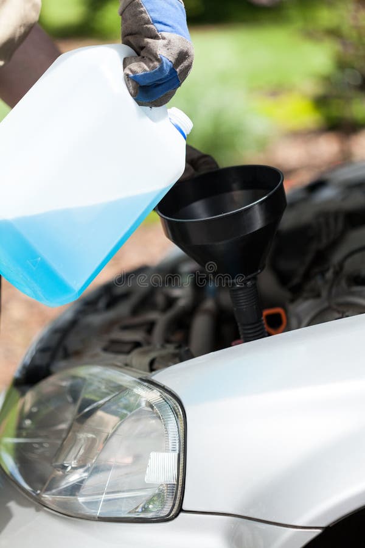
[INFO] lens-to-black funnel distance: 66.1 centimeters
